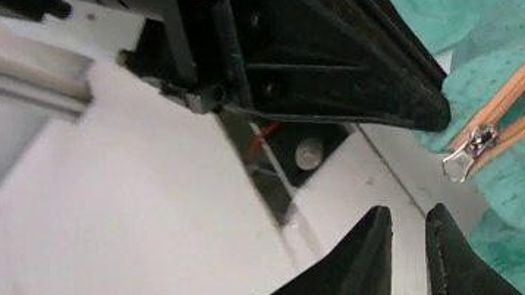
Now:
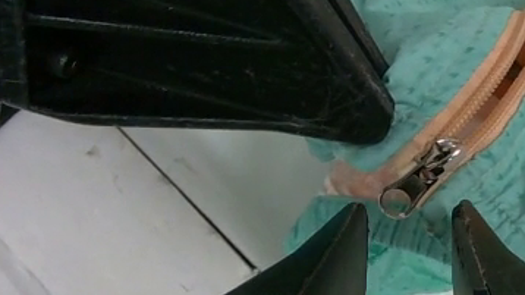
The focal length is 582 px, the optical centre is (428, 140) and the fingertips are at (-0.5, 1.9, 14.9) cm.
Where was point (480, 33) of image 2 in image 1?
[522, 49]
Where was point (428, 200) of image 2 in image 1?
[478, 170]
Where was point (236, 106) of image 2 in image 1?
[357, 109]
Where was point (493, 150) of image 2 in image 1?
out of view
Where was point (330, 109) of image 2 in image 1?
[404, 107]
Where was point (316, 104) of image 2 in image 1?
[395, 105]
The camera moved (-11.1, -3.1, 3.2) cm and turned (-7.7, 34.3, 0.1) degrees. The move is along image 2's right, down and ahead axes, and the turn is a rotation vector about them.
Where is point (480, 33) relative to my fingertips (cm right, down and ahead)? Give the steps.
In image 1: (522, 49)
Lens distortion: small
With the camera's turn undone = (522, 49) rotated by (7.7, -34.3, -0.1) degrees = (151, -48)
Shift in x = 151 − 480 = -329 px
Pixels from centre = 151 − 428 = -277 px
Depth = (focal length × move right − pixels from centre × move ahead) ÷ shift = (582 × (-11.1) − (-277) × 3.2) ÷ (-329) = (-6460.2 − (-886.4)) ÷ (-329) = -5573.8 ÷ (-329) = 16.9 cm
Right of the camera = (x − centre x) × depth ÷ focal length = (480 − 428) × 16.9 ÷ 582 = 1.5 cm
Down from the camera = (y − centre y) × depth ÷ focal length = (33 − 140) × 16.9 ÷ 582 = -3.1 cm
Offset = (right, down, depth) − fingertips = (1.5, -3.1, 16.9) − (-0.5, 1.9, 14.9) = (2.0, -5.0, 2.0) cm
Between the fingers? no
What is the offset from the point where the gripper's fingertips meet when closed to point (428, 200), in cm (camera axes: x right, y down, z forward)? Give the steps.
In image 1: (478, 170)
Lens distortion: small
With the camera's turn undone = (478, 170) rotated by (7.7, -34.3, -0.1) degrees = (99, 88)
Shift in x = 99 − 428 = -329 px
Pixels from centre = 99 − 428 = -329 px
Depth = (focal length × move right − pixels from centre × move ahead) ÷ shift = (582 × (-11.1) − (-329) × 3.2) ÷ (-329) = (-6460.2 − (-1052.8)) ÷ (-329) = -5407.4 ÷ (-329) = 16.4 cm
Right of the camera = (x − centre x) × depth ÷ focal length = (428 − 428) × 16.4 ÷ 582 = 0.0 cm
Down from the camera = (y − centre y) × depth ÷ focal length = (200 − 140) × 16.4 ÷ 582 = 1.7 cm
Offset = (right, down, depth) − fingertips = (0.0, 1.7, 16.4) − (-0.5, 1.9, 14.9) = (0.5, -0.2, 1.5) cm
Between the fingers? maybe
